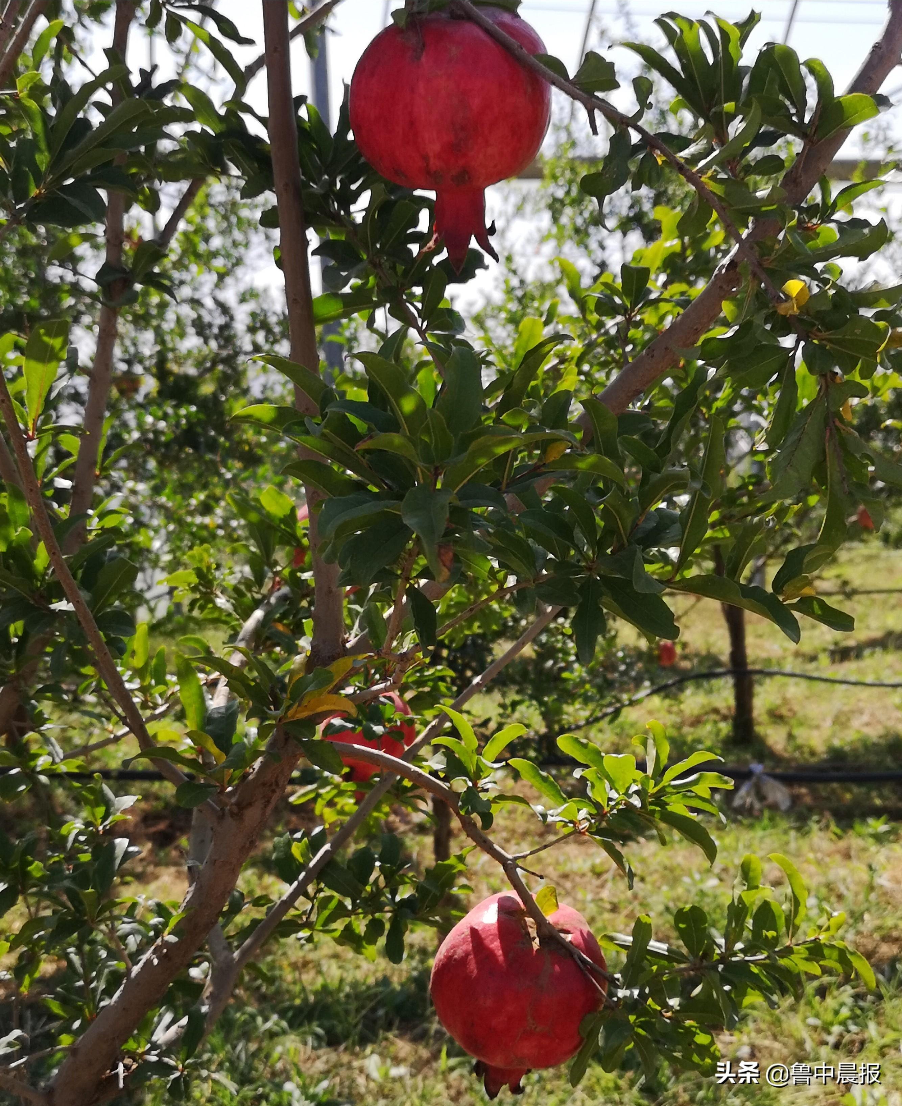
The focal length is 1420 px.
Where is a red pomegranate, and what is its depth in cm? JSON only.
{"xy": [449, 115], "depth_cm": 61.9}
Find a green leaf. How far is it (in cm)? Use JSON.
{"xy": [703, 495], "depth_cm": 62.3}
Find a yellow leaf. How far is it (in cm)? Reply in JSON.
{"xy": [320, 707], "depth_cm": 70.2}
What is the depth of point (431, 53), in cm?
61.7
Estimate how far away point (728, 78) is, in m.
0.66
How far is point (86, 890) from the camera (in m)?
0.83
